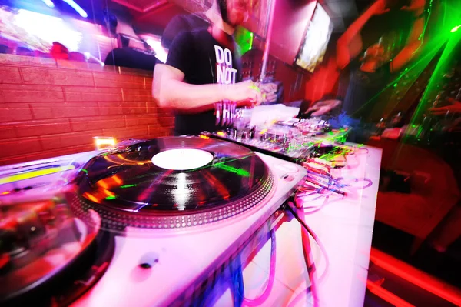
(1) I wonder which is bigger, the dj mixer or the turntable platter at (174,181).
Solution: dj mixer
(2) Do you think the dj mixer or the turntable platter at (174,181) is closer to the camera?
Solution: turntable platter
